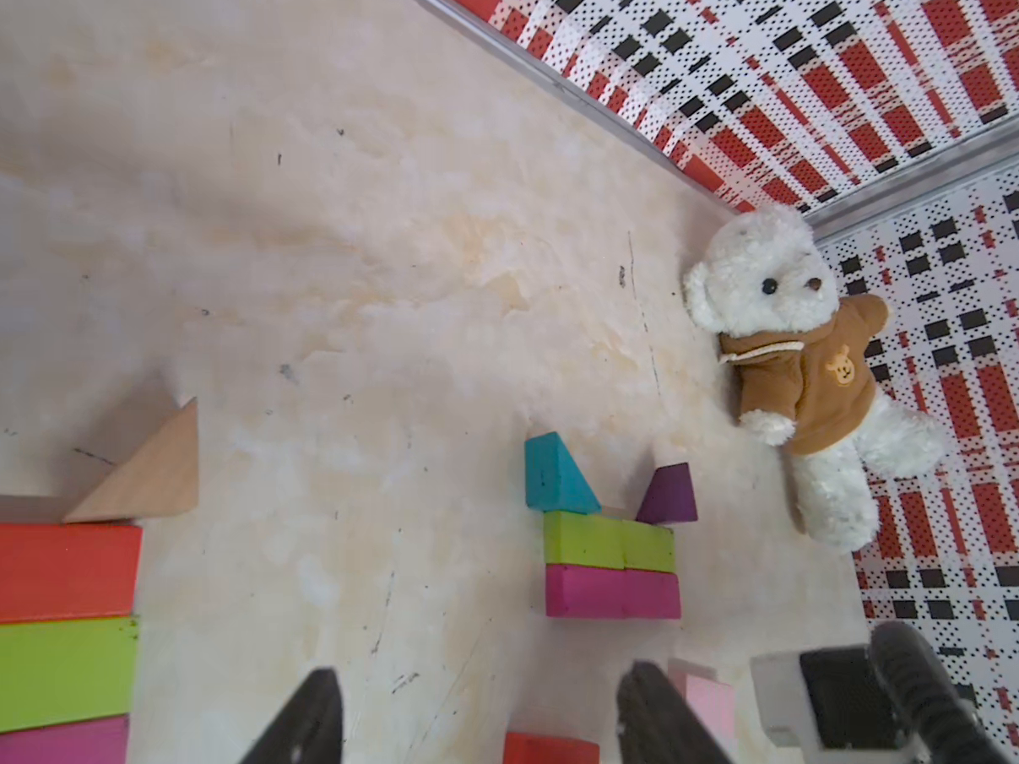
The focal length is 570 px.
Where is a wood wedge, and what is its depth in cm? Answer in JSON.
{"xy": [143, 470], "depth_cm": 20.6}
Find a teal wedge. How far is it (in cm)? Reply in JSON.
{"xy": [557, 474], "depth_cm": 34.3}
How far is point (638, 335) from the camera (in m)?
0.49
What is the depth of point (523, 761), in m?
0.29
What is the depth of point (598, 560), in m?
0.36
